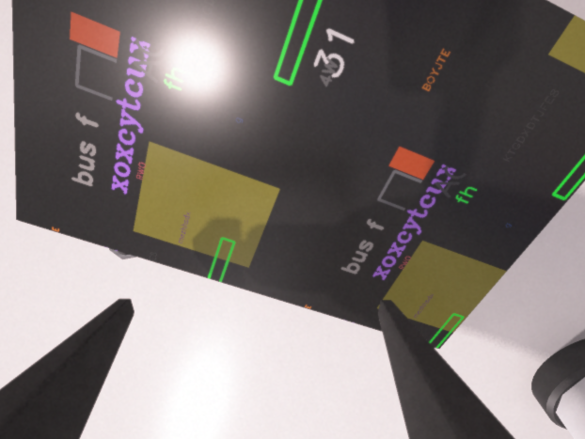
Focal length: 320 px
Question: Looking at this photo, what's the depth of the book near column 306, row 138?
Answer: Around 13.6 centimeters.

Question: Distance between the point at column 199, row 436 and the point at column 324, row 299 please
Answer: Somewhere around 21.7 centimeters.

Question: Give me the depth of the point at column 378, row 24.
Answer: Roughly 11.7 centimeters from the viewpoint.

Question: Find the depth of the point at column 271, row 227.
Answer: 15.6 centimeters, roughly.

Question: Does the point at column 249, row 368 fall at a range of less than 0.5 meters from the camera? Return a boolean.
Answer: true

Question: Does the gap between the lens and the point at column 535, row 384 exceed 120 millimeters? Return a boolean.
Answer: true

